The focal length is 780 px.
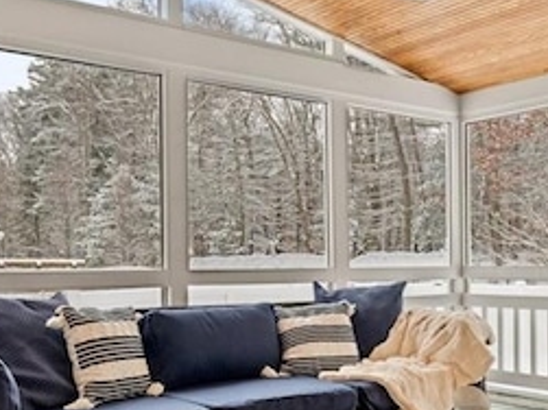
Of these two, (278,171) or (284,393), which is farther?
(278,171)

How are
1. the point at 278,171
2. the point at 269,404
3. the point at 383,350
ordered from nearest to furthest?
the point at 269,404, the point at 383,350, the point at 278,171

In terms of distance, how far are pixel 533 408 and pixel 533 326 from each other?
0.61 metres

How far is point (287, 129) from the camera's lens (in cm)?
529

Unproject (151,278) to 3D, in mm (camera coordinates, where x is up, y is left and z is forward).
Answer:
(-424, 689, 4559)

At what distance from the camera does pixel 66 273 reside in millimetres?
4261

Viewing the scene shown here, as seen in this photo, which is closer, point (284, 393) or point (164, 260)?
point (284, 393)

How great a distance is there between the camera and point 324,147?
5.45 meters

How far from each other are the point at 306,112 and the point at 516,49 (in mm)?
1498

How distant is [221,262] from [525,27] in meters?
2.46

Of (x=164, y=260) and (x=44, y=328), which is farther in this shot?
(x=164, y=260)

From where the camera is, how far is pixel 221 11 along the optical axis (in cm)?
508

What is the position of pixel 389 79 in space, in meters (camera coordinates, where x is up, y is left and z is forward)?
(0.92, -0.86, 5.75)

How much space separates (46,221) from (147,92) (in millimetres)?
970

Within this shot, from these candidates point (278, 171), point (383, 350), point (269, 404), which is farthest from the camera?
point (278, 171)

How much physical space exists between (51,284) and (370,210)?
240cm

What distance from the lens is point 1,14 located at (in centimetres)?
421

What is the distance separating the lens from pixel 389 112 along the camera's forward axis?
5822 mm

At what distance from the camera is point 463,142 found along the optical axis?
6162mm

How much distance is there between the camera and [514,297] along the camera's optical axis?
569 centimetres

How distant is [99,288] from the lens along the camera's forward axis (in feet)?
14.4

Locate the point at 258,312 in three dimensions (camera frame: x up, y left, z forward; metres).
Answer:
(-0.58, 0.07, 4.18)

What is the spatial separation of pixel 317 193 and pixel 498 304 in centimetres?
170
